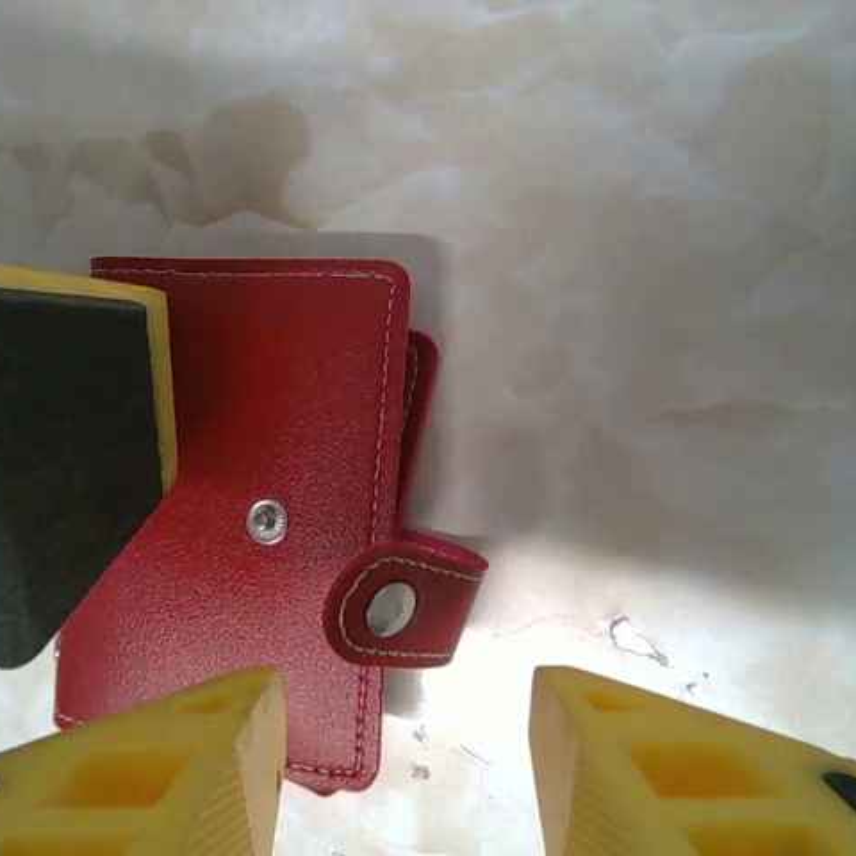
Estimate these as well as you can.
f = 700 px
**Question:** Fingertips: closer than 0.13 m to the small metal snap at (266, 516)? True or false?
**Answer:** true

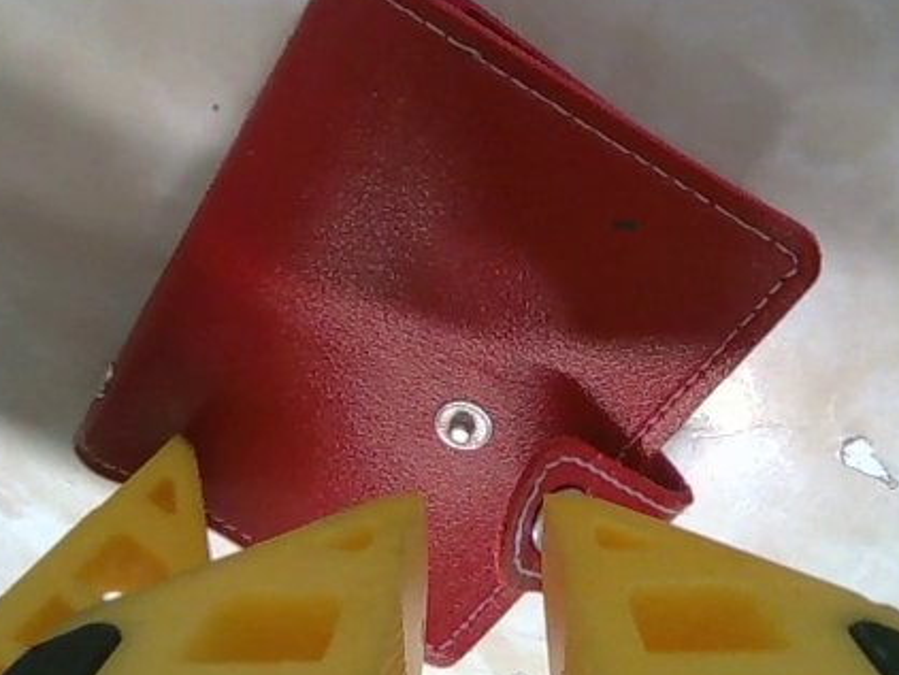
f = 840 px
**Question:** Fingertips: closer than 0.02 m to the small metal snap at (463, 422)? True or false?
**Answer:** false

